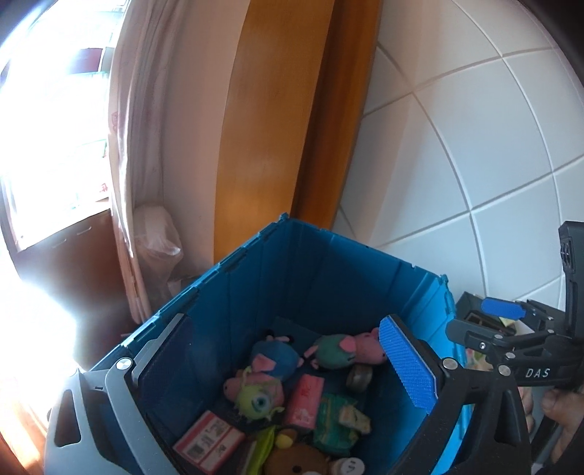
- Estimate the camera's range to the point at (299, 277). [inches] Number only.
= 22.2
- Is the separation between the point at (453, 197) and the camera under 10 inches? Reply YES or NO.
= NO.
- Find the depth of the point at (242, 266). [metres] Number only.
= 0.352
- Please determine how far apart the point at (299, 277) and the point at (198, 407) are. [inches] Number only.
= 15.0
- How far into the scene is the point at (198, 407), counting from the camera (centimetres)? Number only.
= 31.0
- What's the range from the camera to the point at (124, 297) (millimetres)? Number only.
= 1178
